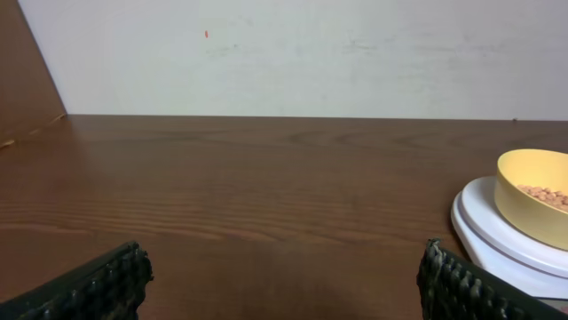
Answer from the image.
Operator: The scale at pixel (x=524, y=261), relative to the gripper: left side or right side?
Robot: Right
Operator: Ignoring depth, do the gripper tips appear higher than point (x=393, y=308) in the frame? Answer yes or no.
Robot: Yes
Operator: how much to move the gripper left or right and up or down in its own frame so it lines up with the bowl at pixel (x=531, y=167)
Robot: Right: 26.8 cm and down: 7.2 cm
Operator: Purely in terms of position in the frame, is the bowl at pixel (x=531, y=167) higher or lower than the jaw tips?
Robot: Higher
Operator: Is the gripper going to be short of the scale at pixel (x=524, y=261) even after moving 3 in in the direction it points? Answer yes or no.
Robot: Yes
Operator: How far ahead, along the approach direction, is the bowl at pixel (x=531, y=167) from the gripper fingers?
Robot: Approximately 20.7 cm
